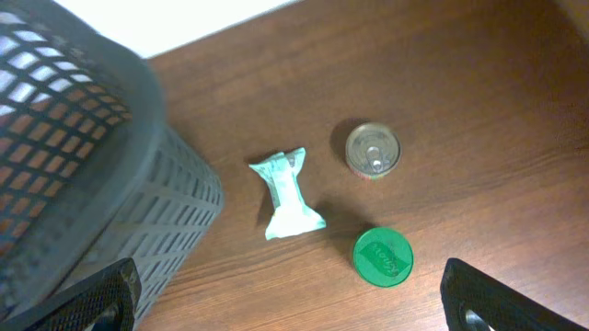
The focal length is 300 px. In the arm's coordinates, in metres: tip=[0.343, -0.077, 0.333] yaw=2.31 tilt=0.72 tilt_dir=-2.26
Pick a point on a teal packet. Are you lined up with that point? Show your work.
Teal packet: pixel (295, 220)
Going straight down, the gripper lands at: (322, 257)
Offset right in the image ≈ -0.033 m
Offset up in the image ≈ 0.047 m
Image right, in the arm's axes = (cos(yaw), sin(yaw)) = (cos(2.31), sin(2.31)) = (-0.674, 0.739)
Image up, in the arm's axes = (-sin(yaw), cos(yaw)) = (-0.739, -0.674)
Move = offset right × image right + offset up × image up = -0.033 × (-0.674, 0.739) + 0.047 × (-0.739, -0.674) = (-0.012, -0.056) m
Goal = tip + move = (0.343, -0.077) + (-0.012, -0.056) = (0.331, -0.133) m
Length of the move = √((-0.012)² + (-0.056)²) = 0.057 m
Lined up (within 0.02 m)? 0.057 ≥ 0.02, so no
